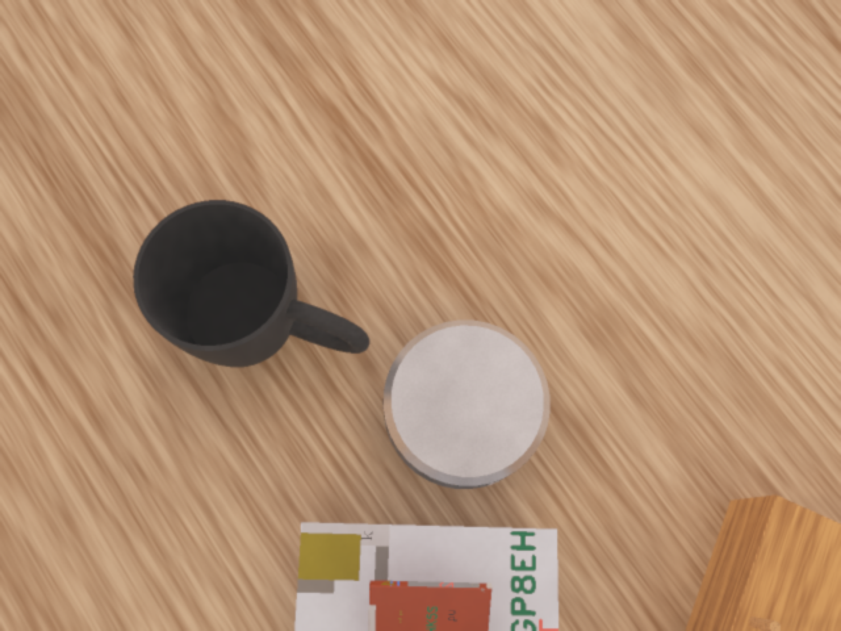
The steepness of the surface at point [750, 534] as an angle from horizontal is 90°.
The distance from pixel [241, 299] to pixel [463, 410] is 5.6 inches.
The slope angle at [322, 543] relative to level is 0°.
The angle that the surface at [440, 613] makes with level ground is 37°.
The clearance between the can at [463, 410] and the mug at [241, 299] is 0.6 inches.
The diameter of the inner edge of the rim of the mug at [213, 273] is 2.8 inches.
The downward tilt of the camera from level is 75°.
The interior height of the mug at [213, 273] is 2.7 inches.
